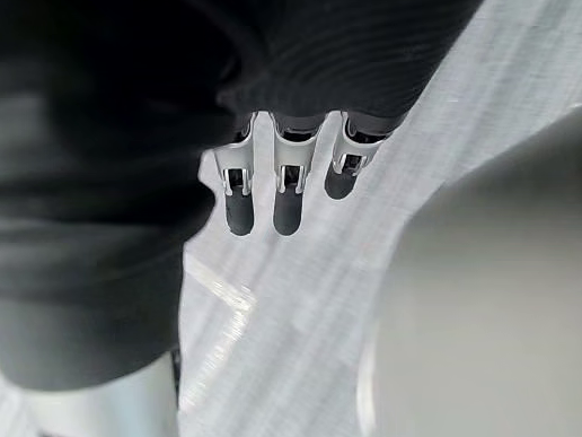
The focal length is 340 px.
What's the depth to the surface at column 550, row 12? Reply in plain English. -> It's roughly 55 cm from the lens.
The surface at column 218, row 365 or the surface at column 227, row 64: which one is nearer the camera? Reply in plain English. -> The nearer one is the surface at column 227, row 64.
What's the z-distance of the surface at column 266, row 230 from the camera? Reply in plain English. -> It's about 68 cm away.
